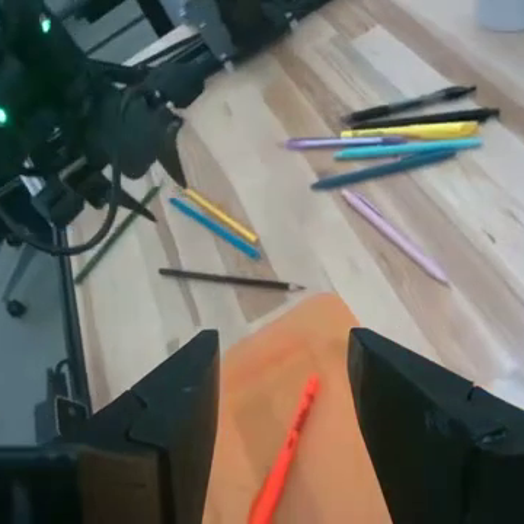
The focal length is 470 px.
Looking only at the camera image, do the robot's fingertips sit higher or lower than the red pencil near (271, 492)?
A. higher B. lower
A. higher
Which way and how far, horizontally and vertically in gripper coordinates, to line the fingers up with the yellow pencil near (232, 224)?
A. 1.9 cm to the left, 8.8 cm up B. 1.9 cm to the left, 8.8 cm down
B. 1.9 cm to the left, 8.8 cm down
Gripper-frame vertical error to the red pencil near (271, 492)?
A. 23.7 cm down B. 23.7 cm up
A. 23.7 cm down
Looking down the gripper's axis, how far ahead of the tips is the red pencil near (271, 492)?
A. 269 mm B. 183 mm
B. 183 mm
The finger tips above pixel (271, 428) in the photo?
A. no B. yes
B. yes
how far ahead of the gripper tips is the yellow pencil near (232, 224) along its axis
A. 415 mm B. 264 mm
A. 415 mm
